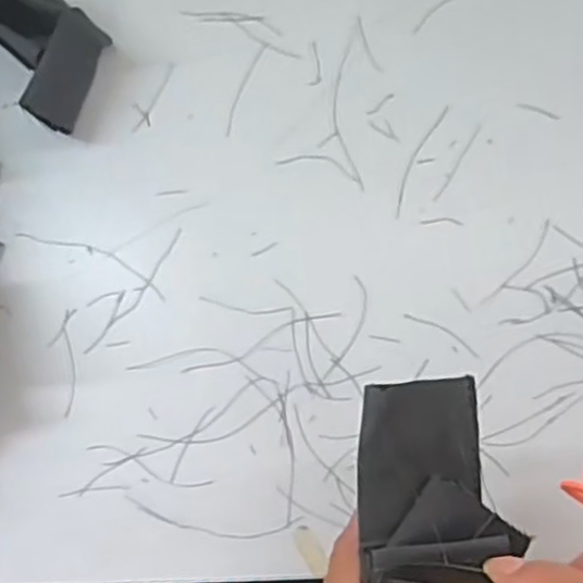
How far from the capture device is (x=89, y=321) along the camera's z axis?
1.253 ft

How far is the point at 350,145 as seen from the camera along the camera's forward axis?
39.0cm

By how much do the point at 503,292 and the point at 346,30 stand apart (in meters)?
0.147

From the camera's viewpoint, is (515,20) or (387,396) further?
(515,20)

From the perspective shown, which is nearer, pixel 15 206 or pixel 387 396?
pixel 387 396

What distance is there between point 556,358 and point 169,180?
0.204m

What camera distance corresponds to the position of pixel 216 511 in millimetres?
365

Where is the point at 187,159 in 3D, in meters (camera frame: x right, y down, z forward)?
(-0.053, -0.064, 0.393)

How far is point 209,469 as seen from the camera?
368 millimetres

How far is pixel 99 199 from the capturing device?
1.296 feet

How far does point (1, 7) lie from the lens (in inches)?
14.49

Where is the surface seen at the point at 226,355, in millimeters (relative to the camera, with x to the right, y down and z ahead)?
(-32, 32, 376)

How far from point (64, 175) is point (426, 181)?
0.180 m

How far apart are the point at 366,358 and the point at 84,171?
17.1 centimetres

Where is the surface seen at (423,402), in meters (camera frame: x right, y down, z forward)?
(0.042, 0.036, 0.248)

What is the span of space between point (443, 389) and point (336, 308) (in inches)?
5.11

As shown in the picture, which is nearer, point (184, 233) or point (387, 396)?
point (387, 396)

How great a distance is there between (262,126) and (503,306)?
14.4 centimetres

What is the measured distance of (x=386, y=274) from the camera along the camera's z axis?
37.8 cm

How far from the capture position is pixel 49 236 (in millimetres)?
393

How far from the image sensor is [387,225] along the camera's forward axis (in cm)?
38.2
